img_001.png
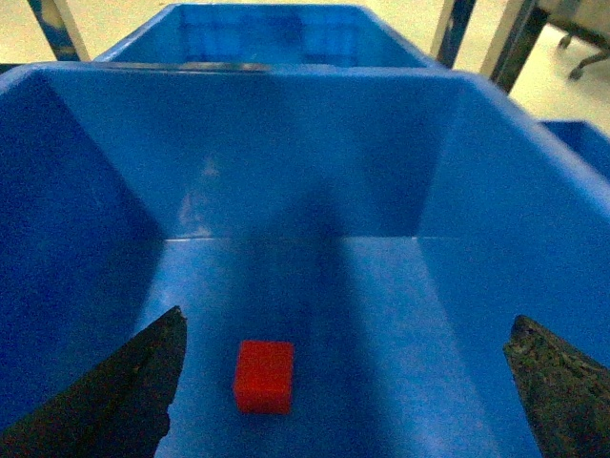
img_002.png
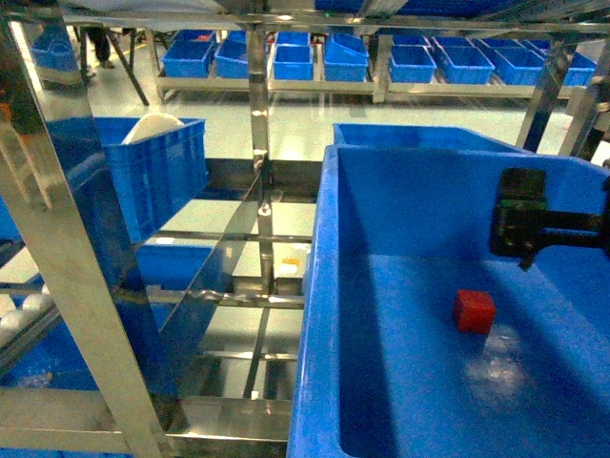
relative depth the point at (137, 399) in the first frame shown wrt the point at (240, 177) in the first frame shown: -10.7in
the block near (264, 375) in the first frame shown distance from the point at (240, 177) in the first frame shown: 7.1in
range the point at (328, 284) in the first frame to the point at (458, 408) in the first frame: 5.8in
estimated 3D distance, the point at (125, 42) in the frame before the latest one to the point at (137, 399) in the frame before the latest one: 18.8in
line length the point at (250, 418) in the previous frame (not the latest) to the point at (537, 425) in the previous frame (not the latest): 8.4in
